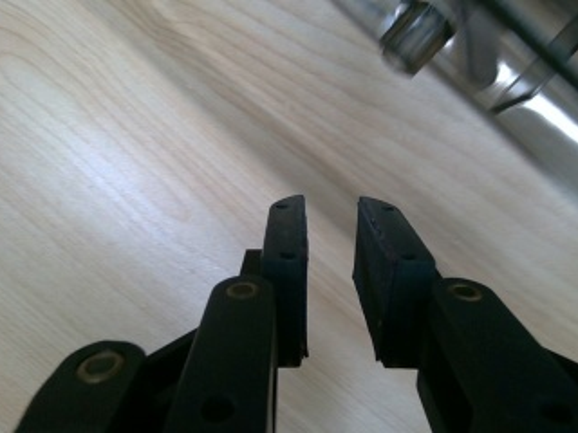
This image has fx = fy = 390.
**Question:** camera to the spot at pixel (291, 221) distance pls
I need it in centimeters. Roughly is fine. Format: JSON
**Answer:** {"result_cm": 9}

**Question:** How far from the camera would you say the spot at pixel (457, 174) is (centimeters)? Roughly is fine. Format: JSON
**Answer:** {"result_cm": 15}

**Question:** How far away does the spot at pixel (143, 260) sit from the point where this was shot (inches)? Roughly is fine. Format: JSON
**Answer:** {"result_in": 6}

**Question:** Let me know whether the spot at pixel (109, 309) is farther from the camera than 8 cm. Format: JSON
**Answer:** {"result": true}

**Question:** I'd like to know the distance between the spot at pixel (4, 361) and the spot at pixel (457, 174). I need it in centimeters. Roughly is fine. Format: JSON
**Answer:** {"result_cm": 21}

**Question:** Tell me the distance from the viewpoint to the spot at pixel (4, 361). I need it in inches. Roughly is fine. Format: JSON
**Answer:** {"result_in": 7}

